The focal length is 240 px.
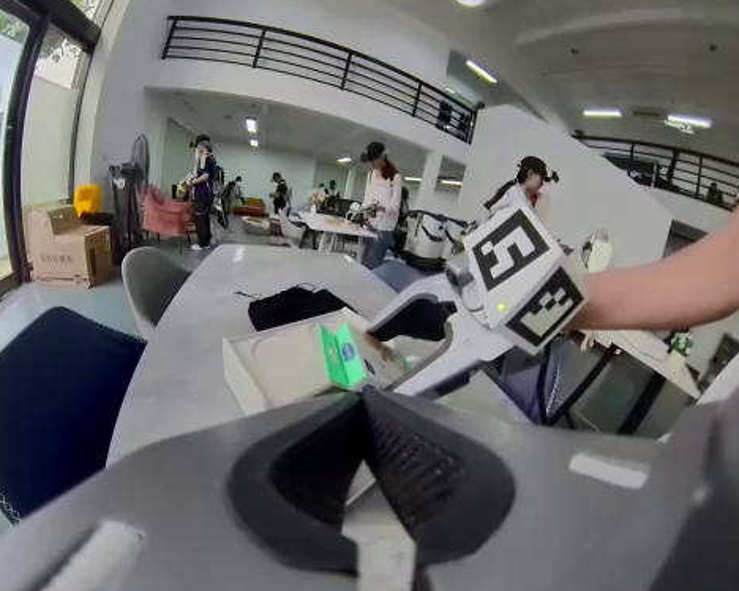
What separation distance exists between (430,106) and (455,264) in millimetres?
5238

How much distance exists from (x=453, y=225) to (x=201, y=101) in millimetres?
5290

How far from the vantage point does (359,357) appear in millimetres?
203

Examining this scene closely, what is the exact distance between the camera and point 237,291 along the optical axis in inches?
23.04

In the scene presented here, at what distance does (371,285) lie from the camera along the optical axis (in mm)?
869

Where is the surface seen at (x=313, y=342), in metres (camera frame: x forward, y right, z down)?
(0.364, -0.087, 0.074)

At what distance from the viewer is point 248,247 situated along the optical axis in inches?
38.30

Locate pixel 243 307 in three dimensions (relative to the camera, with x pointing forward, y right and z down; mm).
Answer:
(527, -301, 32)

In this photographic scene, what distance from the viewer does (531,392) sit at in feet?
1.551

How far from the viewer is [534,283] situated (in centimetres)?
12.4

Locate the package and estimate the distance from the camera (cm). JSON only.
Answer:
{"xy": [343, 356], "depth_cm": 21.0}

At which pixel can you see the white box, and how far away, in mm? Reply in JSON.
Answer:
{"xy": [275, 362], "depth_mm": 301}

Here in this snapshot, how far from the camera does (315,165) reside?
214.82 inches

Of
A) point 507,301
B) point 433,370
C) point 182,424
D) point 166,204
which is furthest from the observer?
point 166,204

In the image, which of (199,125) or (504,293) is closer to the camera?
(504,293)

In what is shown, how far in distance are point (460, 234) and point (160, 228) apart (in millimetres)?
4794

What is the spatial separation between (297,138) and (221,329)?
549.3 centimetres

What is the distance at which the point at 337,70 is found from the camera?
2.968 meters

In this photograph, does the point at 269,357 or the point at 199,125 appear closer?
the point at 269,357
